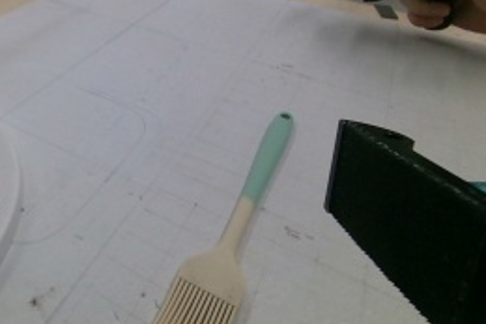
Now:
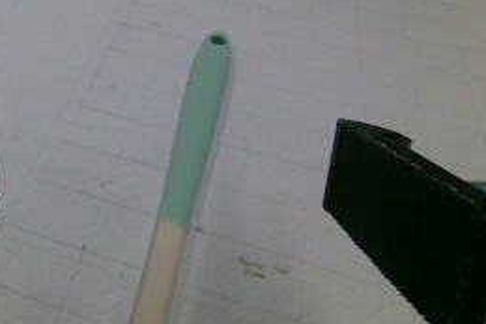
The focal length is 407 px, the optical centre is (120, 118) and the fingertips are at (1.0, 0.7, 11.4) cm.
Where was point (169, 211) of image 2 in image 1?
[247, 194]
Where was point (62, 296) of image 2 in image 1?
[182, 223]
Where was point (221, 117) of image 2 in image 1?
[282, 158]
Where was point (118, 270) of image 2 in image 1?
[214, 217]
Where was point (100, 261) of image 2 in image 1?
[204, 211]
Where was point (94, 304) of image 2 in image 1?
[200, 229]
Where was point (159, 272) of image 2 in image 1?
[238, 220]
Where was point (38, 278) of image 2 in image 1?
[170, 212]
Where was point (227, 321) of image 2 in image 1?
[274, 253]
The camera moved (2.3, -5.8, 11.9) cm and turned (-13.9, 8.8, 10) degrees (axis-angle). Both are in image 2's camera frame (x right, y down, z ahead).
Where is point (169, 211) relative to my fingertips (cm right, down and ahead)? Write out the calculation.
Same point in image 1: (247, 194)
Lens distortion: small
Without the rotation = (247, 194) rotated by (13.9, -8.8, -10) degrees = (182, 77)
Disparity in y = 77 - 211 = -134 px
Pixels from centre = 77 - 118 = -41 px
Depth = (focal length × move down - pixels from centre × move ahead) / disparity = (407 × (-5.8) - (-41) × 11.9) / (-134) = (-2360.6 - (-487.9)) / (-134) = -1872.7 / (-134) = 14.0 cm
Right of the camera = (x - centre x) × depth / focal length = (169 - 120) × 14.0 / 407 = 1.7 cm
Down from the camera = (y - centre y) × depth / focal length = (211 - 118) × 14.0 / 407 = 3.2 cm
From the fingertips = (right, down, depth) - fingertips = (1.7, 3.2, 14.0) - (1.0, 0.7, 11.4) = (0.7, 2.5, 2.6) cm
Would the fingertips close on that exact spot? no
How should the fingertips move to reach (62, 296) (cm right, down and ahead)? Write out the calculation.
Same point in image 1: (182, 223)
Lens distortion: small
Without the rotation = (182, 223) rotated by (13.9, -8.8, -10) degrees = (126, 115)
Disparity in y = 115 - 296 = -181 px
Pixels from centre = 115 - 118 = -3 px
Depth = (focal length × move down - pixels from centre × move ahead) / disparity = (407 × (-5.8) - (-3) × 11.9) / (-181) = (-2360.6 - (-35.7)) / (-181) = -2324.9 / (-181) = 12.8 cm
Right of the camera = (x - centre x) × depth / focal length = (62 - 120) × 12.8 / 407 = -1.8 cm
Down from the camera = (y - centre y) × depth / focal length = (296 - 118) × 12.8 / 407 = 5.6 cm
From the fingertips = (right, down, depth) - fingertips = (-1.8, 5.6, 12.8) - (1.0, 0.7, 11.4) = (-2.8, 4.9, 1.4) cm
Would the fingertips close on that exact spot? no
